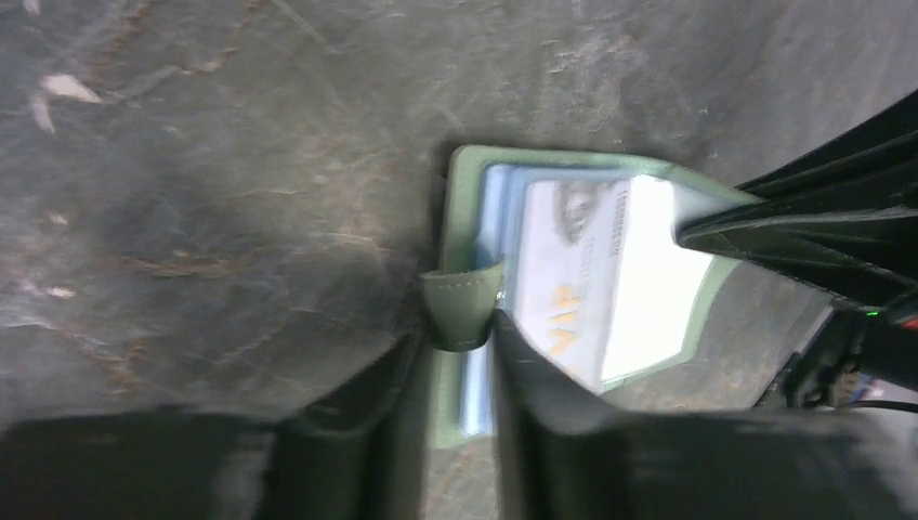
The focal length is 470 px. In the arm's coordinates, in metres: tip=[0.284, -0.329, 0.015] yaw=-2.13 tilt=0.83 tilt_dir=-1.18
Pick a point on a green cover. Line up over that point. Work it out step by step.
Green cover: at (473, 157)
Spot straight below the gripper: (446, 312)
Error right in the picture: about 0.007 m
Error up in the picture: about 0.051 m
Picture right, in the arm's axes = (cos(yaw), sin(yaw)) = (cos(-2.13), sin(-2.13)) = (-0.531, -0.848)
Picture up, in the arm's axes = (-sin(yaw), cos(yaw)) = (0.848, -0.531)
Move = error right * picture right + error up * picture up = 0.007 * (-0.531, -0.848) + 0.051 * (0.848, -0.531) = (0.040, -0.033) m
Target = tip + move = (0.284, -0.329) + (0.040, -0.033) = (0.324, -0.362) m
Distance to move = sqrt(0.040^2 + (-0.033)^2) = 0.052 m
Lined up to begin with (within 0.02 m)? 0.052 >= 0.02, so no
